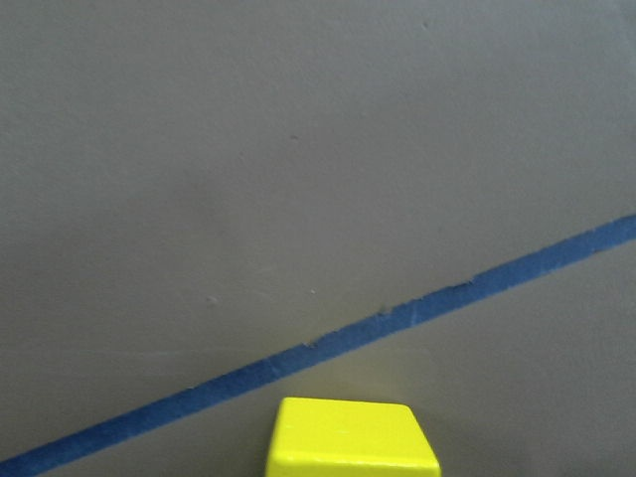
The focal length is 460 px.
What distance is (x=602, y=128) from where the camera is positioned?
0.180 m

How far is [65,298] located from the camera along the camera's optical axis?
0.568ft

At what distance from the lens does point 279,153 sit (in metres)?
0.176

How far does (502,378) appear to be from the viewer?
178 millimetres

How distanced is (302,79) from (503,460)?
0.165 metres

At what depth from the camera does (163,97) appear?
17.5 cm

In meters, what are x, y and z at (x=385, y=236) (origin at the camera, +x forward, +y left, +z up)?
(0.177, -0.026, 0.002)

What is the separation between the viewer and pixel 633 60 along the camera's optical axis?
18.1cm

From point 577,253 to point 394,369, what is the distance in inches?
3.31

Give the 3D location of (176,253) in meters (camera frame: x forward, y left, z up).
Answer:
(0.175, 0.054, -0.005)

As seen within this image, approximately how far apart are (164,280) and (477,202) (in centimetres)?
12.3

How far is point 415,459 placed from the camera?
13.2cm

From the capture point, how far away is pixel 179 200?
0.175 meters

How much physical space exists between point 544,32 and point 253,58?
4.47 inches

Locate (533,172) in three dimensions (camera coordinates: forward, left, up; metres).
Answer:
(0.179, -0.083, 0.027)

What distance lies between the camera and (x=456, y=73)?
0.179 meters

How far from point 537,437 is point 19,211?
0.215 m

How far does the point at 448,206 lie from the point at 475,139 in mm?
28
